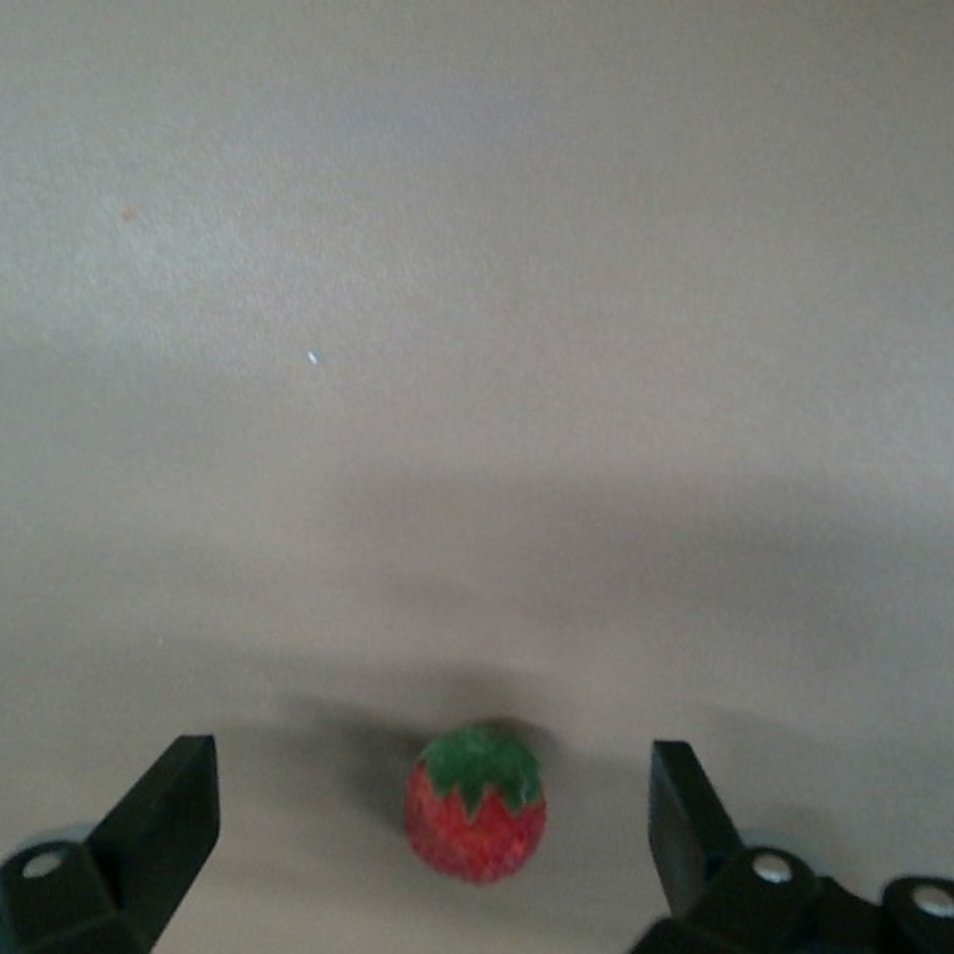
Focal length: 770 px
1. Can you estimate how wide the strawberry actually is in centimetres?
3.1
2. How far back from the lens is the strawberry in centimetres?
16.5
